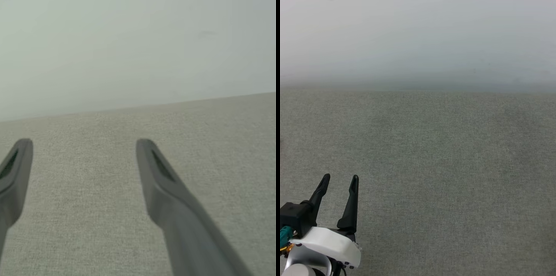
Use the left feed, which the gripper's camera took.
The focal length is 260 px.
Of point 7,14 and point 93,254, the more remote from the camera is point 7,14.
Point 248,57 is at a depth of 61.8 cm.
Of the two, point 128,87 and point 152,253, the farther is point 128,87.
